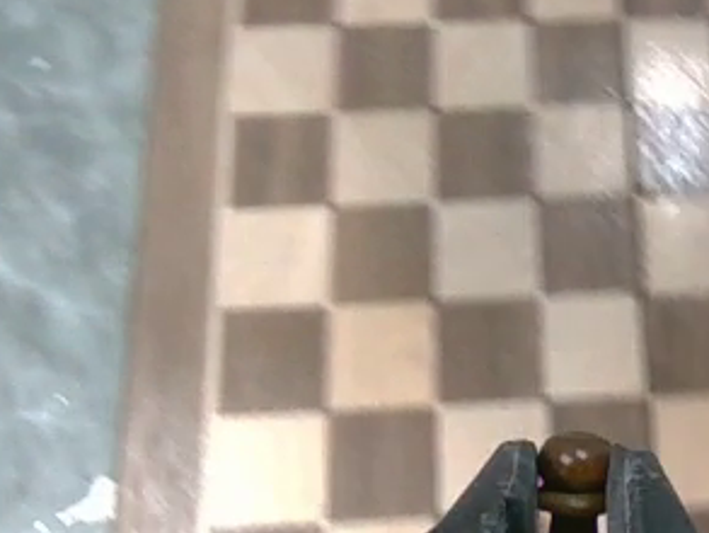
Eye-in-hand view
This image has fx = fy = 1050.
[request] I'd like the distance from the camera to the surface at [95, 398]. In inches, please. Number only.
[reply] 13.2
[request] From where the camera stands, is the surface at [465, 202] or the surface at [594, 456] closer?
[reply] surface at [594, 456]
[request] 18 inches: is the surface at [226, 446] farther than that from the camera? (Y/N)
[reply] N.
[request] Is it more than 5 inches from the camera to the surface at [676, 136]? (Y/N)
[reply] Y.
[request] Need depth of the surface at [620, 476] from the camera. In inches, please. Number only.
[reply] 5.0
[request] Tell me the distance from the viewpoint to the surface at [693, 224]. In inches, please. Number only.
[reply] 11.7
